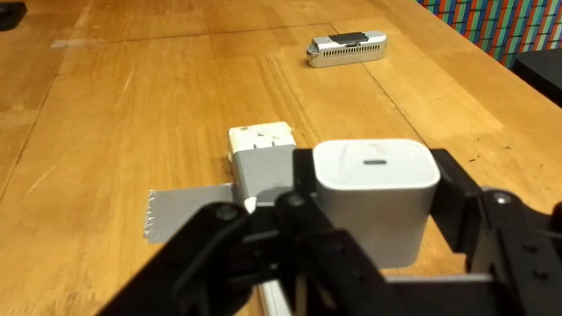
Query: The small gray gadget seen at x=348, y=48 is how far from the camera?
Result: 44.6 centimetres
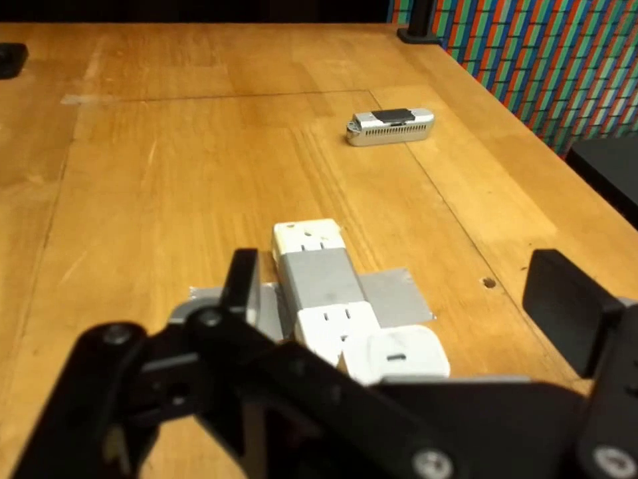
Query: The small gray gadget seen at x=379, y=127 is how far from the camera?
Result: 45.5 centimetres
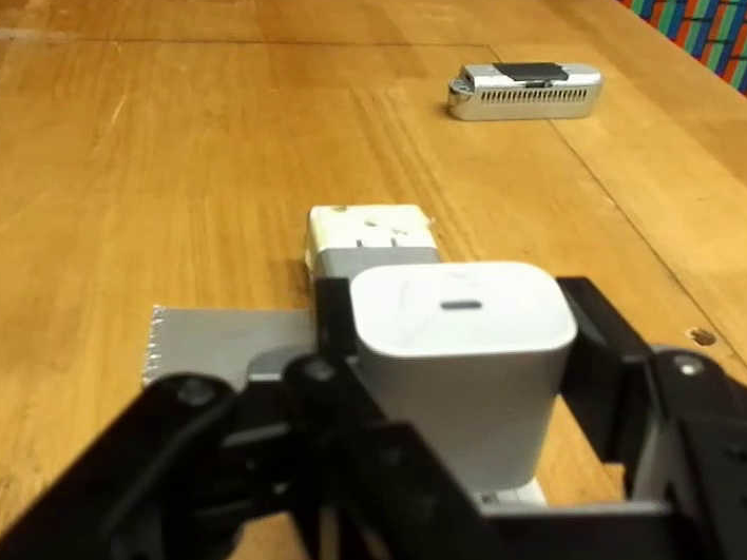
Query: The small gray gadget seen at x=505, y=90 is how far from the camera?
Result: 42.1 centimetres
